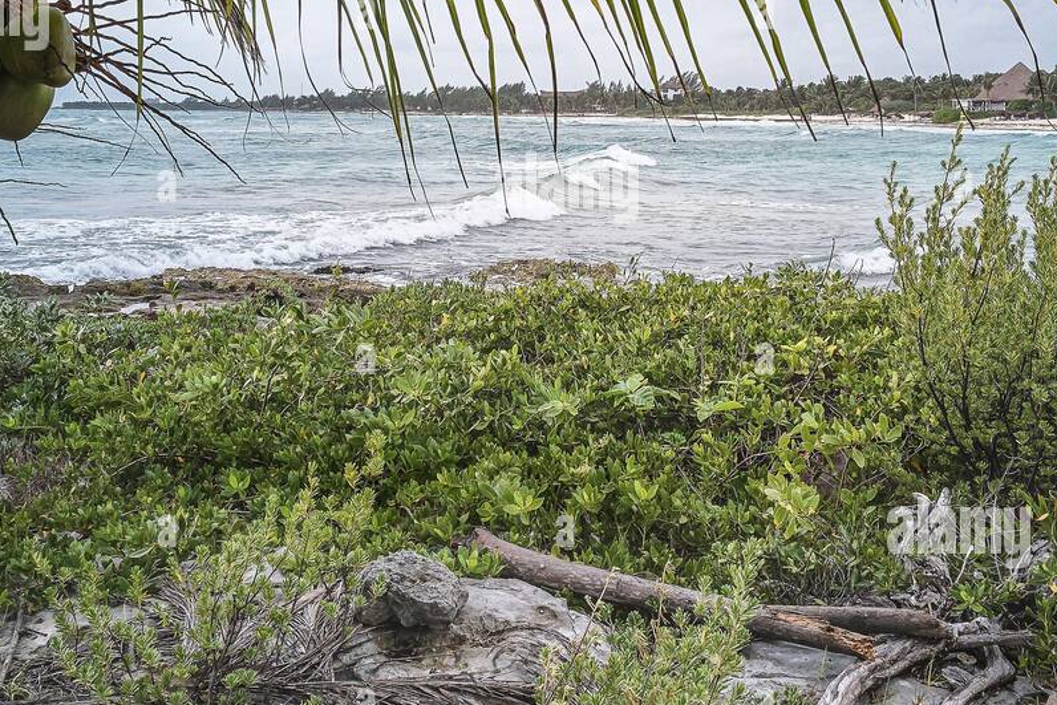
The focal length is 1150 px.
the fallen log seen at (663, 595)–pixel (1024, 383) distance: 1.54 m
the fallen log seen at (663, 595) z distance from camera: 2.68 m
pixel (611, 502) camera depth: 3.38 m
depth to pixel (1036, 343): 3.53 m
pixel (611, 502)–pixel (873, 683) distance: 1.04 m
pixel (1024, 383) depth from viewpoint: 3.57 m
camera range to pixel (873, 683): 2.51 m
